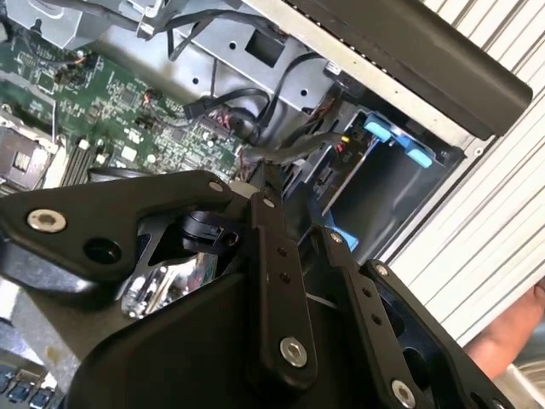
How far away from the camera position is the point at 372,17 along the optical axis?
167 mm

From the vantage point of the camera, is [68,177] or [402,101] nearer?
[402,101]

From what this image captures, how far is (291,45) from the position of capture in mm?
237

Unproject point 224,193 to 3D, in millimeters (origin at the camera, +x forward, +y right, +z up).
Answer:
(108, -15, 3)

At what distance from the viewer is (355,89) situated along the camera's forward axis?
209mm

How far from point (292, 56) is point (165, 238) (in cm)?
18.7

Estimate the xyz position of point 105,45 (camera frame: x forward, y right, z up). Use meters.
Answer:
(0.325, -0.162, 0.154)

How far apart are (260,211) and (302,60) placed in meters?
0.16

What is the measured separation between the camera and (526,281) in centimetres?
42.7

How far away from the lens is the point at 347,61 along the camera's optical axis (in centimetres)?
17.6

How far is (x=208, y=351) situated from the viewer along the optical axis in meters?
0.06

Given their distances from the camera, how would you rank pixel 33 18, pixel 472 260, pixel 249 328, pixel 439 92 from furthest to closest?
pixel 472 260 → pixel 33 18 → pixel 439 92 → pixel 249 328

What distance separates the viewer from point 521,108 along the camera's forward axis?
0.592 ft

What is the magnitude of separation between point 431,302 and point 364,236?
249 millimetres

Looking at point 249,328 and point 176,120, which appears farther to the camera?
point 176,120

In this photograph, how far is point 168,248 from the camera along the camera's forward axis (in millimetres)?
100

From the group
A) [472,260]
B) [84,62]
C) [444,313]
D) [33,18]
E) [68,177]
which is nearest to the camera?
[33,18]

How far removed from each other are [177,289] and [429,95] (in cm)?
34.7

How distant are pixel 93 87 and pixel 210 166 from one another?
13.7 cm

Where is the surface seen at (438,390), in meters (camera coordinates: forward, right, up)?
(0.083, 0.042, -0.047)

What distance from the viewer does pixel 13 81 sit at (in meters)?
0.30

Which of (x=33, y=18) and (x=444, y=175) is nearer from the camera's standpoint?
(x=444, y=175)

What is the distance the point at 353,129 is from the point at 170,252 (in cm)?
14.9
